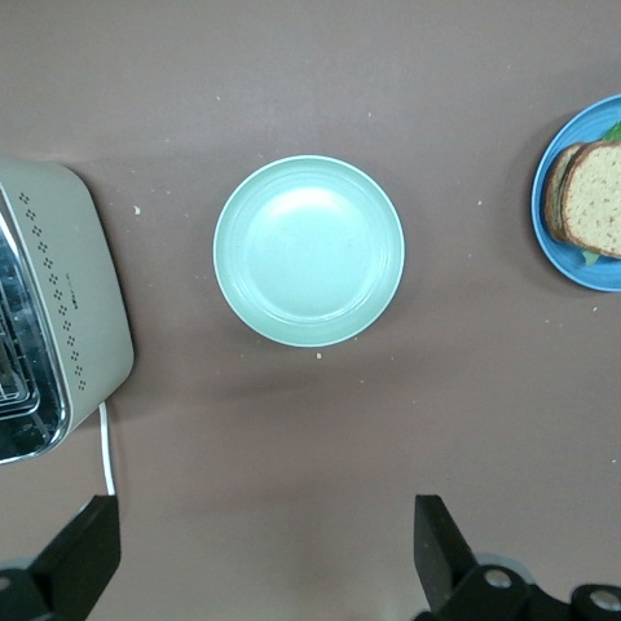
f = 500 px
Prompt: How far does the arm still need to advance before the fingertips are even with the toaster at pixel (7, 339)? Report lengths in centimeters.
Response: About 21.7cm.

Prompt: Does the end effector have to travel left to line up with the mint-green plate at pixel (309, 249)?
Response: No.

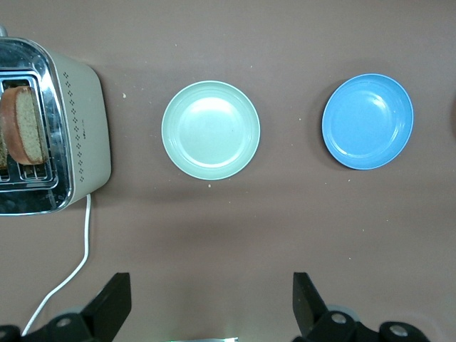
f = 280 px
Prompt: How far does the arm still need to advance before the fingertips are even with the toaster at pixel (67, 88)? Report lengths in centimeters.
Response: About 25.9cm.

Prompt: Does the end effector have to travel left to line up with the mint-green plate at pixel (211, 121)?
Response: Yes.

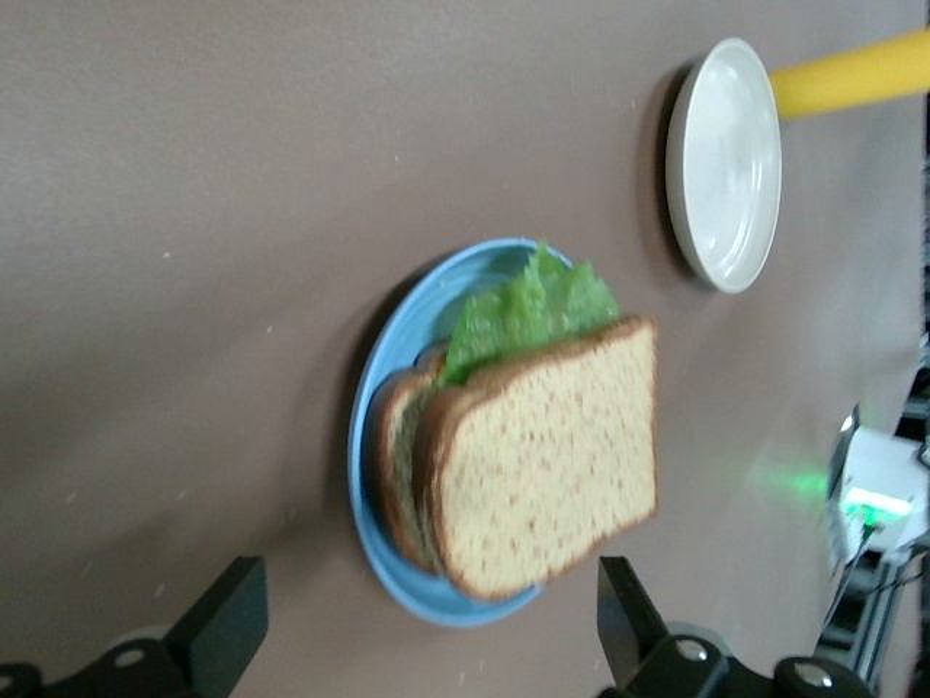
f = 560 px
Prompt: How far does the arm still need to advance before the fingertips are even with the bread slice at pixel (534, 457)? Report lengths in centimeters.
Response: About 9.8cm.

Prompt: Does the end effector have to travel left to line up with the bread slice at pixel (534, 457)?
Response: No.

